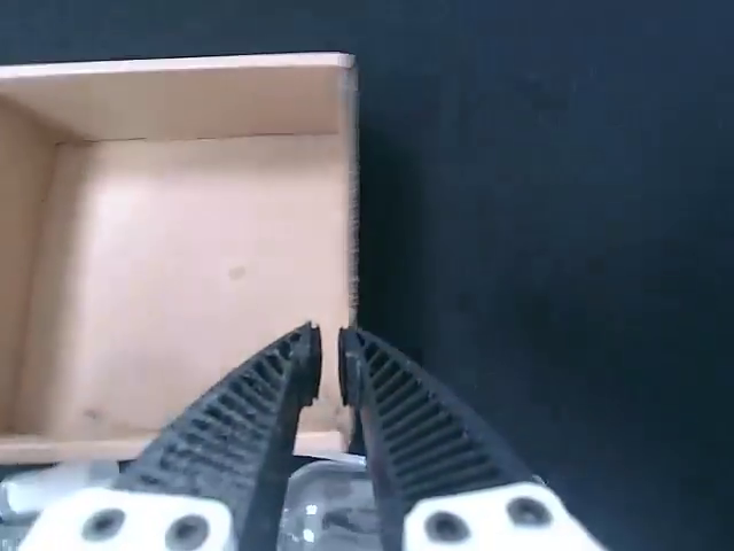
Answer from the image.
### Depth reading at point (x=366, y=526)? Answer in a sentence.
From where the picture was taken, point (x=366, y=526) is about 20.7 centimetres away.

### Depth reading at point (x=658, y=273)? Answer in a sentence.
From where the picture was taken, point (x=658, y=273) is about 22.3 centimetres away.

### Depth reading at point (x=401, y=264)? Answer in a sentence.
From where the picture was taken, point (x=401, y=264) is about 23.3 centimetres away.

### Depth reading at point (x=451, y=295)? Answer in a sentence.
From where the picture was taken, point (x=451, y=295) is about 22.8 centimetres away.

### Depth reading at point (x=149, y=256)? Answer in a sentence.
From where the picture was taken, point (x=149, y=256) is about 24.5 centimetres away.

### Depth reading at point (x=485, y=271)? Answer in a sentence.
From where the picture was taken, point (x=485, y=271) is about 22.9 centimetres away.

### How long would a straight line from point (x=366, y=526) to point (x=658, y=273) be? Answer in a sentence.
The estimated distance from point (x=658, y=273) to point (x=366, y=526) is 16.0 centimetres.

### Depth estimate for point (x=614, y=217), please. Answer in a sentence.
Relative to the camera, point (x=614, y=217) sits at a depth of 23.0 centimetres.

